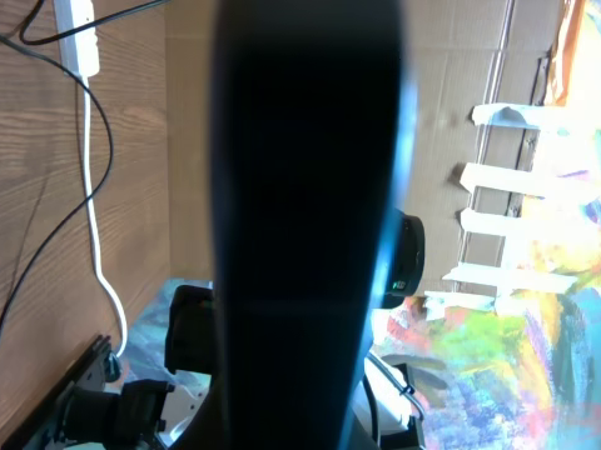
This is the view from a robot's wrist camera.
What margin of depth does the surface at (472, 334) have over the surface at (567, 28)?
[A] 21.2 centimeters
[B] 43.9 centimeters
A
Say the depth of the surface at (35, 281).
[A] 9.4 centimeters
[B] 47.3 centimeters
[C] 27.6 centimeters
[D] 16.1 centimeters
B
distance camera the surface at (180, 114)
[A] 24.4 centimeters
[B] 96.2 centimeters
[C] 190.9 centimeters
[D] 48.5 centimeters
B
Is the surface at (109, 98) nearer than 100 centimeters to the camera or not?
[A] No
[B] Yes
B
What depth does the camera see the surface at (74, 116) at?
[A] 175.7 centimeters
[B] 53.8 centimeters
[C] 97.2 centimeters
B
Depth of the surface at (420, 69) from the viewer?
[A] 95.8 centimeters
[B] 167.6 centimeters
A
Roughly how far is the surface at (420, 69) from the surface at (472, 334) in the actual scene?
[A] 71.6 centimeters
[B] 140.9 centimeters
A
